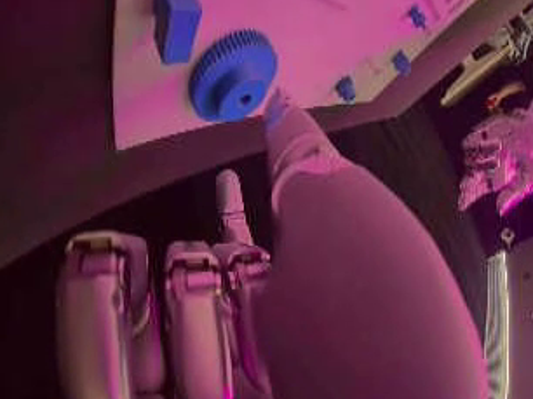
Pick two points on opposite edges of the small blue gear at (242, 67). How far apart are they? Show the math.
Physical size ≈ 5.6 cm
Edge pixels: (198, 112), (268, 42)
Apparent size = sqrt((268 - 198)^2 + (112 - 42)^2) = 99 px
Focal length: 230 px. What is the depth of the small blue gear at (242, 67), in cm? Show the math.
Depth = focal length * physical size / apparent size = 230 * 5.6 / 99 = 13.0 cm
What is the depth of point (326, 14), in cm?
13.8
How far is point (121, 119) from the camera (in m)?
0.113
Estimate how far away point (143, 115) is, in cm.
12.4
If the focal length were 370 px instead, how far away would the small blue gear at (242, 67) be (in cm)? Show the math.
Depth = focal length * physical size / apparent size = 370 * 5.6 / 99 = 20.9 cm
